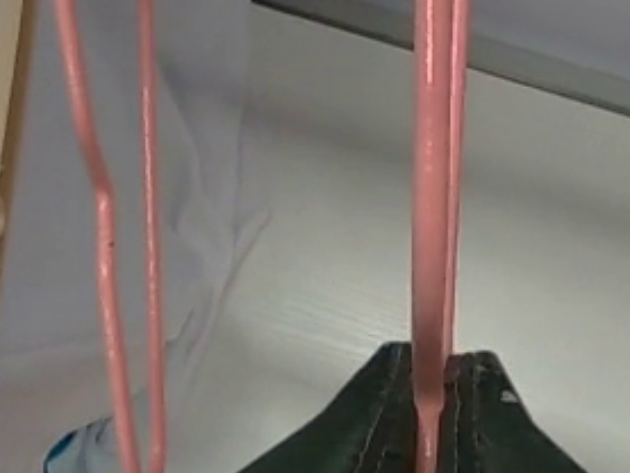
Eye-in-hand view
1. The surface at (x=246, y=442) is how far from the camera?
I'd estimate 52.7 centimetres.
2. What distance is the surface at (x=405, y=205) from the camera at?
Depth: 57.0 centimetres.
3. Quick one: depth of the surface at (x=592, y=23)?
About 56.2 centimetres.
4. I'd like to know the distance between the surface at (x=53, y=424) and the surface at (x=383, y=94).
Looks like 32.1 centimetres.
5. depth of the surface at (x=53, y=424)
I'd estimate 37.7 centimetres.
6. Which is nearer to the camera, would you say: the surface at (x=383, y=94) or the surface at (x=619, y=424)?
The surface at (x=619, y=424), it seems.
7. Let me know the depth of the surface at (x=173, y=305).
Depth: 52.0 centimetres.
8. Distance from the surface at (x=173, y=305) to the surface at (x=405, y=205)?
approx 15.7 centimetres
